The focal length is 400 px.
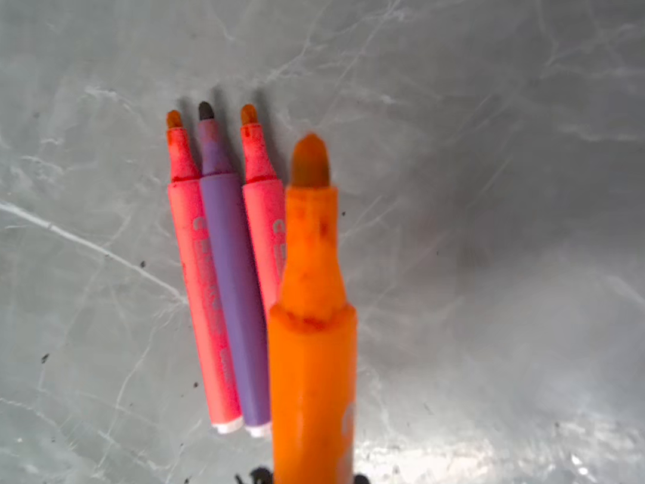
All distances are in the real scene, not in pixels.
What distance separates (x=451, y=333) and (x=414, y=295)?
1.8 cm

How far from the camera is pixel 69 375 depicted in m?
0.212

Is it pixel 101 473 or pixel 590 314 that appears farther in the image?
pixel 101 473

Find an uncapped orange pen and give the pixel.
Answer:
[312, 357]

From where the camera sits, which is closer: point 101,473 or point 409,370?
point 409,370

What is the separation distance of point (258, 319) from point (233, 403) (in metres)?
0.036

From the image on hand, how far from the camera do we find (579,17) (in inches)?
4.79

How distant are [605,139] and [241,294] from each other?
12.5 centimetres

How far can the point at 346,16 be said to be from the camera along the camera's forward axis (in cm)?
14.3

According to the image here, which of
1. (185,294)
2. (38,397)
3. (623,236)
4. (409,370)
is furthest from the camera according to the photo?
(38,397)

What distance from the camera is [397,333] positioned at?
0.148 meters

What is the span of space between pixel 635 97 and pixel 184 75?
153 millimetres

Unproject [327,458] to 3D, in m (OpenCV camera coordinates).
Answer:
(0.001, 0.032, 0.061)

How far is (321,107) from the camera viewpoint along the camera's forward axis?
0.488ft

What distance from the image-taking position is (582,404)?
0.131 meters

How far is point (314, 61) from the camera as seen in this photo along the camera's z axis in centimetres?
14.8

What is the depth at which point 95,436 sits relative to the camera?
0.211 metres

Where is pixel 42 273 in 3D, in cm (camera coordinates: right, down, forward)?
(-15.2, 1.6, 20.9)
